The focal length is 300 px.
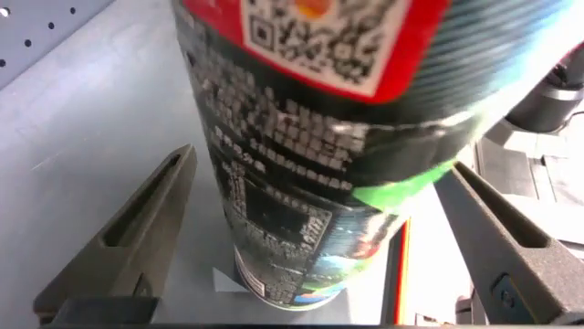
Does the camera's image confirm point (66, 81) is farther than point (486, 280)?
Yes

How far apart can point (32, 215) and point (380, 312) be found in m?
0.204

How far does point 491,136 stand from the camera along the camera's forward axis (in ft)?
1.317

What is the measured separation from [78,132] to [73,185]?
0.042 metres

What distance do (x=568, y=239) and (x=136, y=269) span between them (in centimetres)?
42.0

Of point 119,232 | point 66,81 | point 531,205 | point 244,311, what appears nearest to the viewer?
point 119,232

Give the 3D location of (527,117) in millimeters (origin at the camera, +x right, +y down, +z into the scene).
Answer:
(292, -65, 365)

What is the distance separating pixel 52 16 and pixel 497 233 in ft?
1.107

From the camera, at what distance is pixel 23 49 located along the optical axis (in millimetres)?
230

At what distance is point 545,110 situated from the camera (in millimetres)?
345

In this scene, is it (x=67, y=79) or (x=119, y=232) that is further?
(x=67, y=79)

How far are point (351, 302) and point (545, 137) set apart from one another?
0.379 metres

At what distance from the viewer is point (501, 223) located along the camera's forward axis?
0.081 metres

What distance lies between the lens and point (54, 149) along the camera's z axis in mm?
196

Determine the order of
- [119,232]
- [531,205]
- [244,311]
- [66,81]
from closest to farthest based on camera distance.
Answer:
[119,232], [244,311], [66,81], [531,205]

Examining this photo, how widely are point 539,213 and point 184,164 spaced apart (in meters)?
0.395

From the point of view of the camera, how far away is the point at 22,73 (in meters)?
0.232

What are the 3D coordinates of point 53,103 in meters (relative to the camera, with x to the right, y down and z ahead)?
(-0.175, -0.048, 0.217)

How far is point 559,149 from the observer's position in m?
0.378

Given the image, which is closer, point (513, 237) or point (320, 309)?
point (513, 237)

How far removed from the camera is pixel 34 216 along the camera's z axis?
171 mm

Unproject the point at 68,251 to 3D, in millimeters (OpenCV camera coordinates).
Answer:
(-122, 45, 163)

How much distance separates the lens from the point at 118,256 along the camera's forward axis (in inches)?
2.80
